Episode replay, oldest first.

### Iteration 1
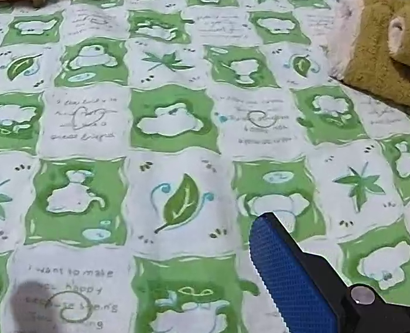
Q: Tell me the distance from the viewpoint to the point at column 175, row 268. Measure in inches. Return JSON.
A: {"estimate_in": 5.4}

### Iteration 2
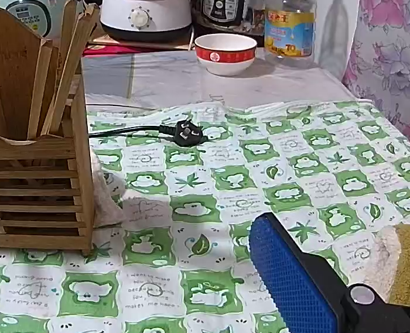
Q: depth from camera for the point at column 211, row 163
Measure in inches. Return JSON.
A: {"estimate_in": 16.0}
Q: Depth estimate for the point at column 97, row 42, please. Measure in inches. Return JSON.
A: {"estimate_in": 31.8}
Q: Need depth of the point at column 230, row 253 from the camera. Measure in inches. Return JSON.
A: {"estimate_in": 11.6}
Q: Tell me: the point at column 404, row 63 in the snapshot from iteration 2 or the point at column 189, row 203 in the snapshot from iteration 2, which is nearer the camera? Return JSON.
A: {"estimate": "point at column 189, row 203 in the snapshot from iteration 2"}
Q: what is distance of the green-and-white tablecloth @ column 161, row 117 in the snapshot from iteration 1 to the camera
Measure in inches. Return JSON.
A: {"estimate_in": 7.2}
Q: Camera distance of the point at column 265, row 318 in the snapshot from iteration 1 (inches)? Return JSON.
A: {"estimate_in": 5.1}
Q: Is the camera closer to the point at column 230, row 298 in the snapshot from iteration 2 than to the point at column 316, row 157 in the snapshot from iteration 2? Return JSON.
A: {"estimate": true}
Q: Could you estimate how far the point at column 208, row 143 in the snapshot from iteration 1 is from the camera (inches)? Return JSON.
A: {"estimate_in": 7.0}
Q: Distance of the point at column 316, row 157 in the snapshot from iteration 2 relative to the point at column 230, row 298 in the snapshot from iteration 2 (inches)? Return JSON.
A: {"estimate_in": 8.9}
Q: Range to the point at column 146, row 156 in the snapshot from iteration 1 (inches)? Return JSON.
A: {"estimate_in": 6.5}
